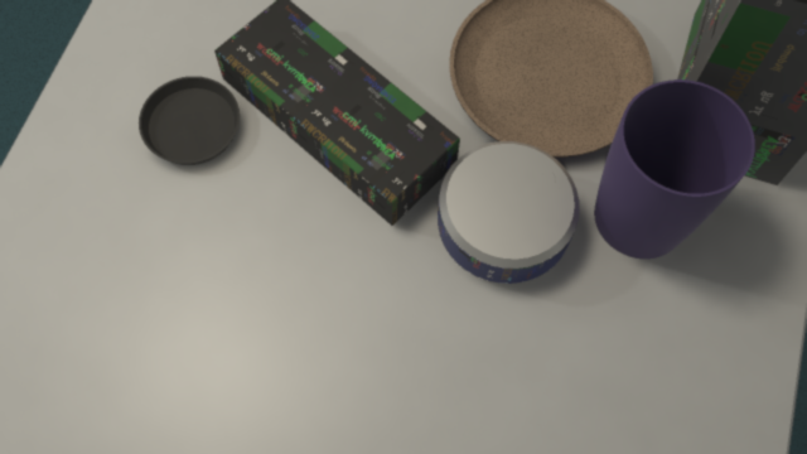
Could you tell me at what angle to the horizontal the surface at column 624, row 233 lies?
85°
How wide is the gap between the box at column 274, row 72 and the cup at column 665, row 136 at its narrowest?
89 mm
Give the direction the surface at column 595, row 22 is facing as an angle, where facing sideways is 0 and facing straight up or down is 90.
67°
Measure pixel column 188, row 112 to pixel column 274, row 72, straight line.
69 mm
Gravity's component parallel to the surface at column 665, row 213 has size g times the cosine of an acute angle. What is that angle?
2°
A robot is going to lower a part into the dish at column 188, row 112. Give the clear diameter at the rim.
63 mm
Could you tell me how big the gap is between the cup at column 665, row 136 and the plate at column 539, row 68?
18 mm
